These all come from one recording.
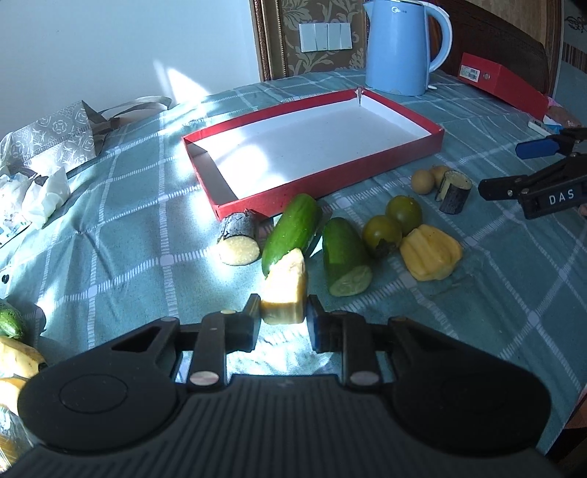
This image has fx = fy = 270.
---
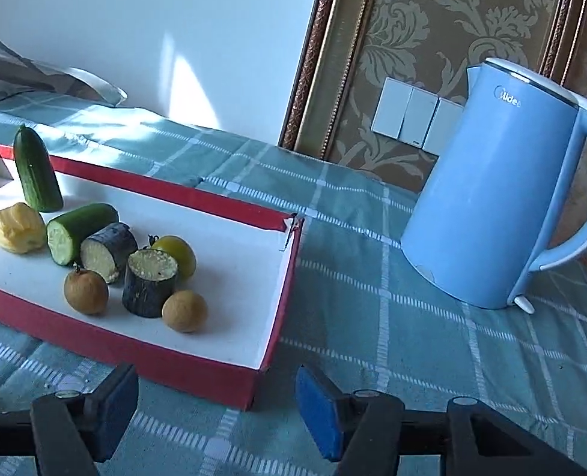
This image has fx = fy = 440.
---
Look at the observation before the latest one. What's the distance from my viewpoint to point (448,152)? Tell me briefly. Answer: The depth of point (448,152) is 33.2cm.
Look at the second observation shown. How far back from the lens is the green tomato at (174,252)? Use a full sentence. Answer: Looking through the camera, the green tomato at (174,252) is about 30.5cm away.
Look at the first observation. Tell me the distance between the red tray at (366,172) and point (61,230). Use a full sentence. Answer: The straight-line distance between the red tray at (366,172) and point (61,230) is 40.1cm.
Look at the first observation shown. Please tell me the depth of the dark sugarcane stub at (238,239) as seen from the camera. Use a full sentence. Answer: In camera coordinates, the dark sugarcane stub at (238,239) has a depth of 20.9cm.
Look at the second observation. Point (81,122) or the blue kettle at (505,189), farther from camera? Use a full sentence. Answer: Measured from the camera, the farther of point (81,122) and the blue kettle at (505,189) is point (81,122).
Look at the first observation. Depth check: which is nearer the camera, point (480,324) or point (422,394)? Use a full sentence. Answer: Measured from the camera, the closer of point (480,324) and point (422,394) is point (422,394).
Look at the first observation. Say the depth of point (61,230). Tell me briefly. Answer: Measured from the camera, point (61,230) is 28.4cm away.
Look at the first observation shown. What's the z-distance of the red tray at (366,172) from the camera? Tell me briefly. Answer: The depth of the red tray at (366,172) is 28.2cm.
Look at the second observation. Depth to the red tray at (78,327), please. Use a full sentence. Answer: From the lens, the red tray at (78,327) is about 22.5cm away.
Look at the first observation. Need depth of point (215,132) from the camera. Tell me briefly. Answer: Looking through the camera, point (215,132) is about 36.4cm away.
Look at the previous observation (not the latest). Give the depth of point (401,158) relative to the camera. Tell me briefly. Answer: The camera is separated from point (401,158) by 29.6cm.
